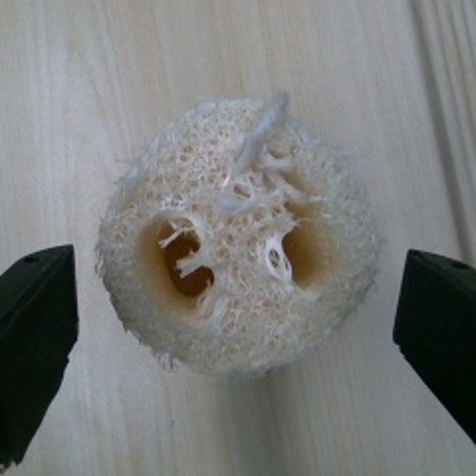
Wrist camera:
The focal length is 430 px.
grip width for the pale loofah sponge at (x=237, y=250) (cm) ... 6
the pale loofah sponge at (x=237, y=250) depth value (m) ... 0.09
